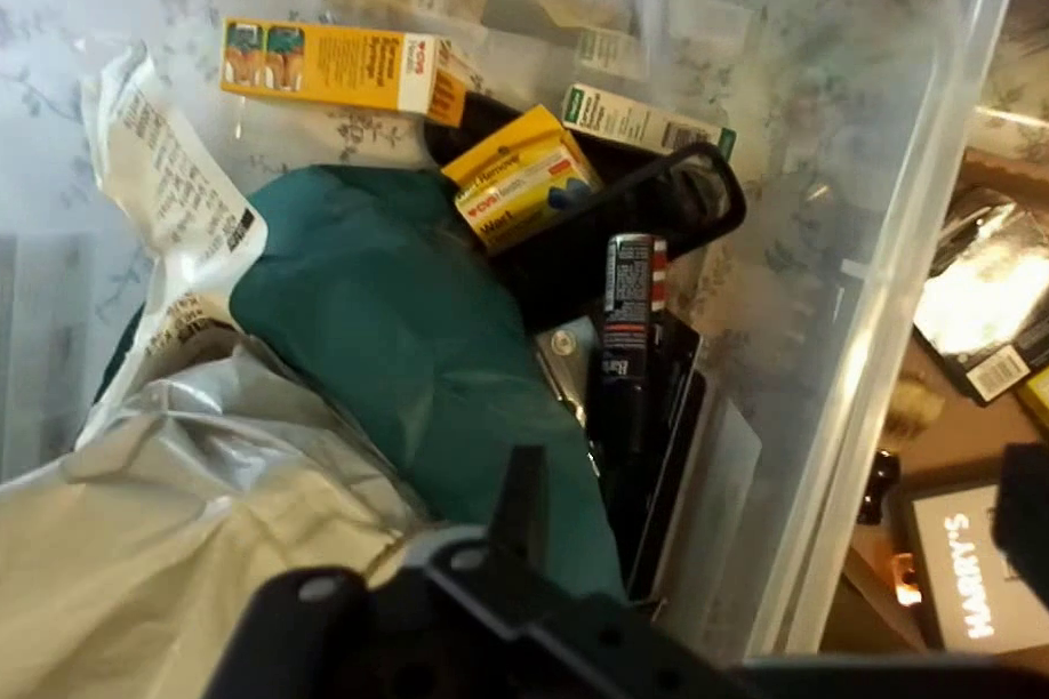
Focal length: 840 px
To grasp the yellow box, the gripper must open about 60 millimetres.
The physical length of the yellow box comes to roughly 85 millimetres.
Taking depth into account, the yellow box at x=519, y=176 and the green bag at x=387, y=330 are 230 millimetres apart.
